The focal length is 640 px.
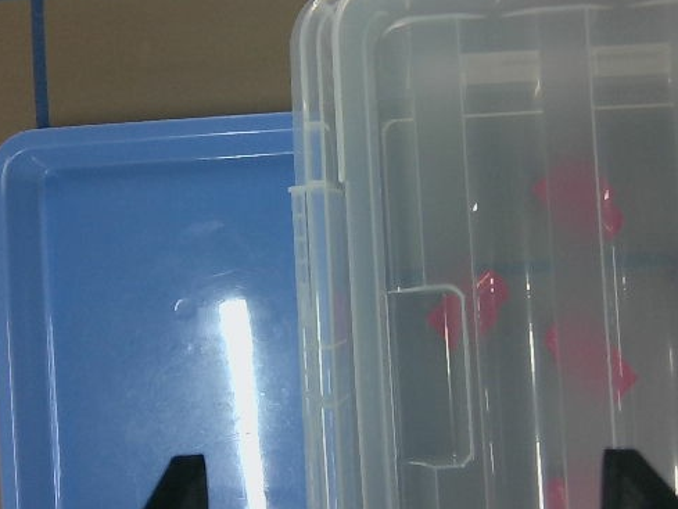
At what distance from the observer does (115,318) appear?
49.1 cm

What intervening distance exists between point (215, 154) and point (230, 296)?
0.11m

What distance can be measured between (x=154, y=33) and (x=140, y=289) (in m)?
0.20

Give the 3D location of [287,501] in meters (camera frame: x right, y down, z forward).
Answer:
(-0.038, 0.183, 0.485)

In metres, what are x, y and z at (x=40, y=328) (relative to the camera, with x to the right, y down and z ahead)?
(-0.224, 0.055, 0.490)

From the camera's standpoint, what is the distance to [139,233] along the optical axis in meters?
0.49

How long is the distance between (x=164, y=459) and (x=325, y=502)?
0.724 feet

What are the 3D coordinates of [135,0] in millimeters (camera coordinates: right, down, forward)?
(-156, -195, 490)

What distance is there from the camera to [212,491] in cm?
48.8

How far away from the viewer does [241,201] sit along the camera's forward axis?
0.48 meters

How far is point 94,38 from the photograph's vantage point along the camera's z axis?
49.2 cm

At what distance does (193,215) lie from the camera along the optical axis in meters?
0.49

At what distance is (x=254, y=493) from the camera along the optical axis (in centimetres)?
48.6

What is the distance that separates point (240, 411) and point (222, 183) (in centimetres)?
17.1

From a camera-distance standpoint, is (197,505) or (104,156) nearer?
(197,505)

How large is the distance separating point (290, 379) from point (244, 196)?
0.14 m

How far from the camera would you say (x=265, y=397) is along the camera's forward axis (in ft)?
1.59

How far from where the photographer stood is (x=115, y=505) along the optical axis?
493 mm

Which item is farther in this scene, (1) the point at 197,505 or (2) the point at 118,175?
(2) the point at 118,175

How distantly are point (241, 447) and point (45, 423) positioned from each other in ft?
0.49
